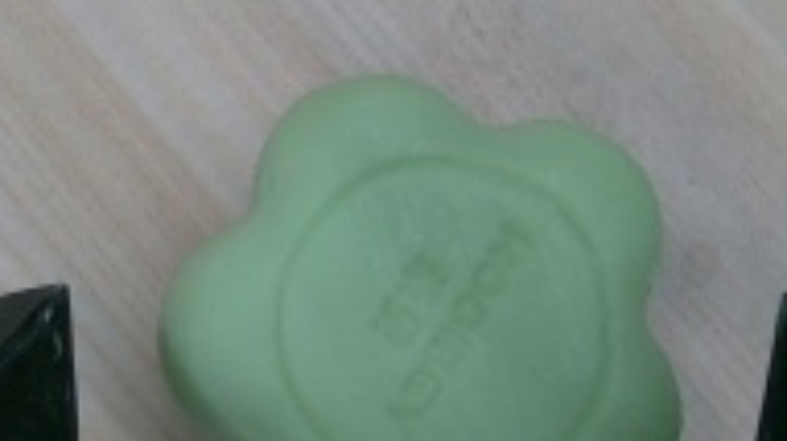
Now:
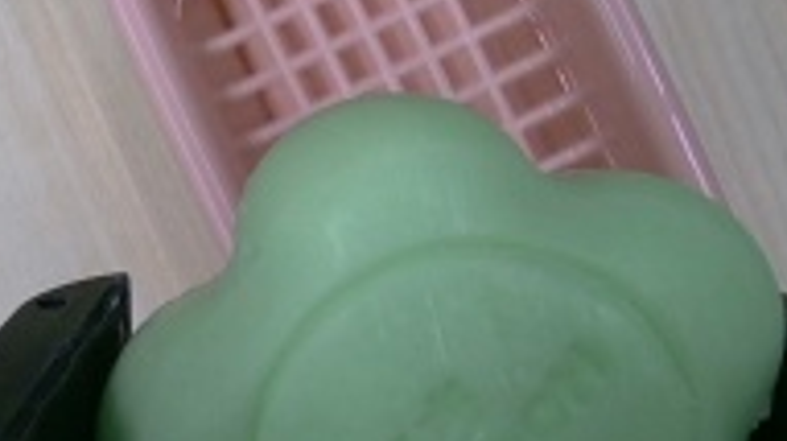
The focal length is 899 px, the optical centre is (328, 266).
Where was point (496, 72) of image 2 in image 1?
out of view
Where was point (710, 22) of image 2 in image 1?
out of view
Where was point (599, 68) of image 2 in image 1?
out of view
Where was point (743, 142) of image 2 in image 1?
out of view
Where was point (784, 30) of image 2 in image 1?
out of view
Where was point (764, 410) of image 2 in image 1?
on the gripper
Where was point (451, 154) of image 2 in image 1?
moved
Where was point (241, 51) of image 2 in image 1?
out of view
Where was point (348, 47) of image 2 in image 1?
out of view
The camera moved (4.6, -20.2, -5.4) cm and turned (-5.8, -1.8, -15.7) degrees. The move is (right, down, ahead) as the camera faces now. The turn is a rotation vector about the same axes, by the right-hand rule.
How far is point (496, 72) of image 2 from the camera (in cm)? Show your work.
In image 1: out of view, so can't triangulate
Depth by eye ≈ 18.2 cm
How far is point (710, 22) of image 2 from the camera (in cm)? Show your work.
In image 1: out of view, so can't triangulate
Depth by eye ≈ 19.4 cm
